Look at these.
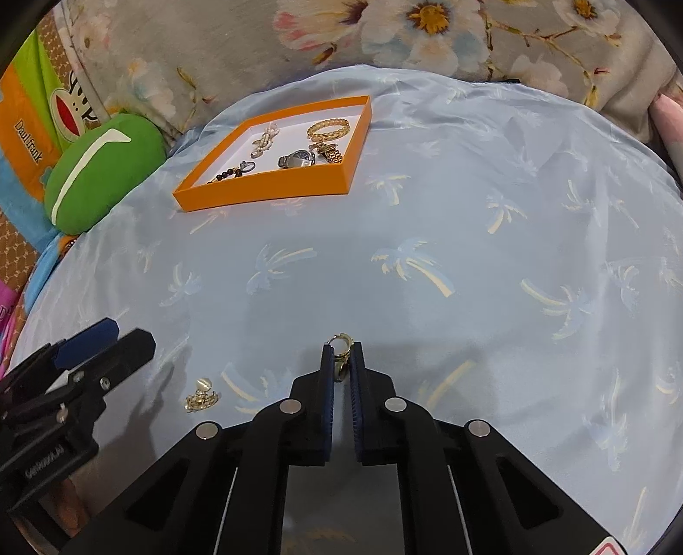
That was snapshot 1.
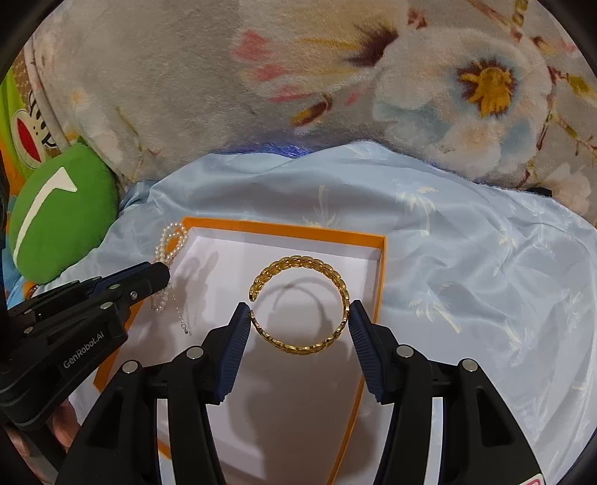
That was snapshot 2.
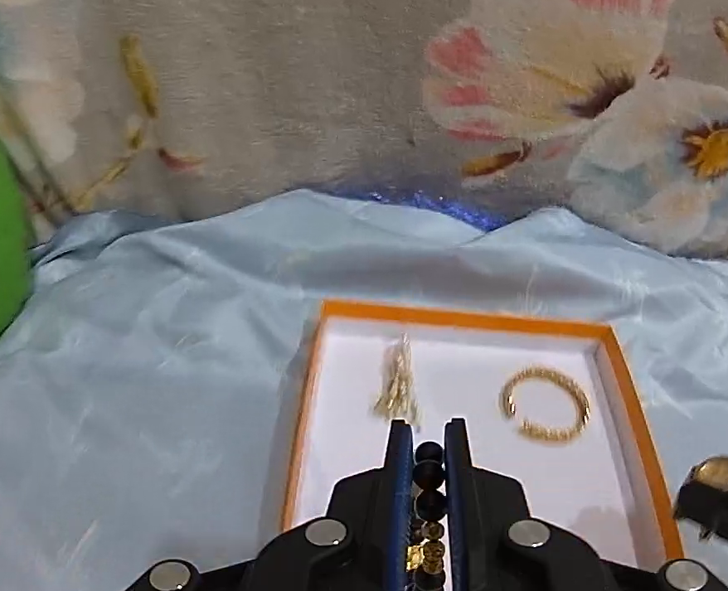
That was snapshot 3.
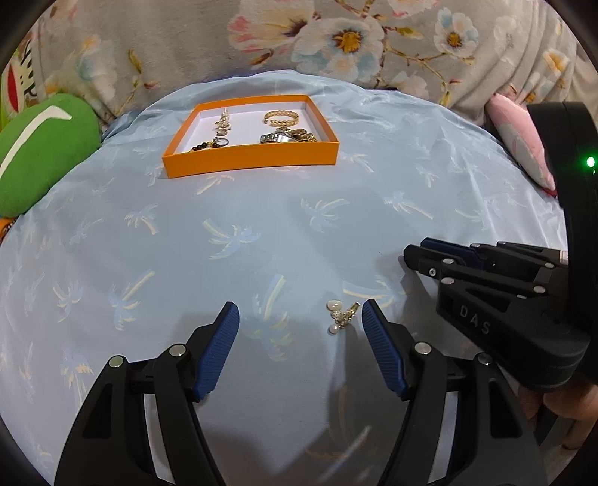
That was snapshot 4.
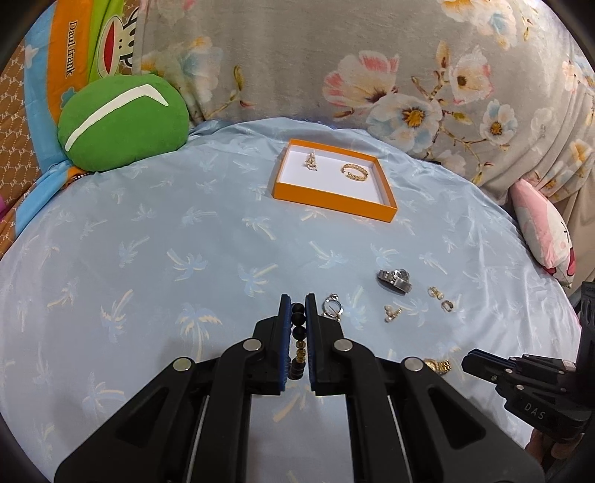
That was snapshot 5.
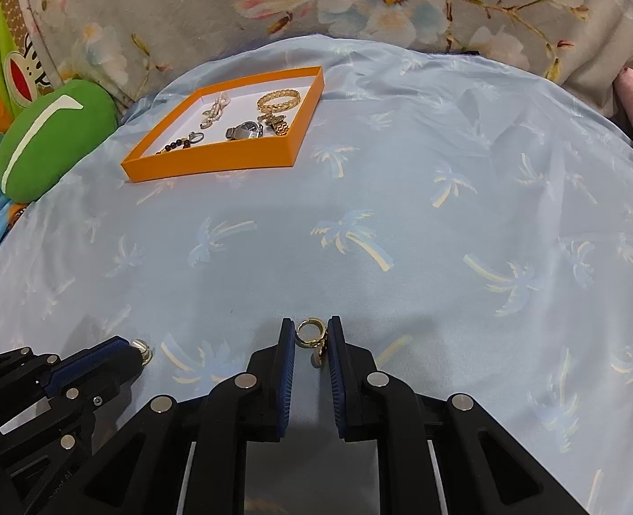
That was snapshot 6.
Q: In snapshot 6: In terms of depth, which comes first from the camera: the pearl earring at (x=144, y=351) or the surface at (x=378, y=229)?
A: The pearl earring at (x=144, y=351) is the nearer one.
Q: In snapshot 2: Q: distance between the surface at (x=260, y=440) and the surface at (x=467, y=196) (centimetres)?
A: Roughly 25.5 cm in a straight line.
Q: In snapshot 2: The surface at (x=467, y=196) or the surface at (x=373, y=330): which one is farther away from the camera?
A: The surface at (x=467, y=196), it's more distant.
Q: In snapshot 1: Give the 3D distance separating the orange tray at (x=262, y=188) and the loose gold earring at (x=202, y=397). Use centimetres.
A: It comes to 18.6 cm.
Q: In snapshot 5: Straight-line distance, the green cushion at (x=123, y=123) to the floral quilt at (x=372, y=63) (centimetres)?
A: About 58.4 cm.
